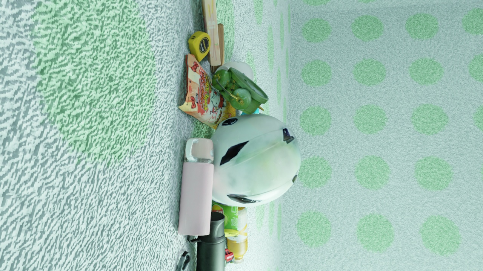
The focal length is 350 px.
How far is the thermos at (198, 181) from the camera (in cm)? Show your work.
Edge pixels: (199, 137), (193, 235)
Actual size parallel to the image plane ≈ 20.3 cm
Apparent size = √((199 − 193)² + (235 − 137)²) = 98 px
Depth = focal length × actual size ÷ apparent size = 350 × 20.3 ÷ 98 = 72.5 cm
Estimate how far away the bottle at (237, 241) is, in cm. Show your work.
Edge pixels: (238, 207), (238, 263)
Actual size parallel to the image plane ≈ 17.5 cm
Apparent size = 263 − 207 = 56 px
Depth = focal length × actual size ÷ apparent size = 350 × 17.5 ÷ 56 = 109.4 cm
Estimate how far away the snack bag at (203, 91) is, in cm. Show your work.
Edge pixels: (185, 54), (232, 116)
Actual size parallel to the image plane ≈ 18.1 cm
Apparent size = √((232 − 185)² + (116 − 54)²) = 78 px
Depth = focal length × actual size ÷ apparent size = 350 × 18.1 ÷ 78 = 81.2 cm
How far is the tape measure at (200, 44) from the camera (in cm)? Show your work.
Edge pixels: (199, 31), (199, 62)
Actual size parallel to the image plane ≈ 6.9 cm
Apparent size = 62 − 31 = 31 px
Depth = focal length × actual size ÷ apparent size = 350 × 6.9 ÷ 31 = 77.9 cm
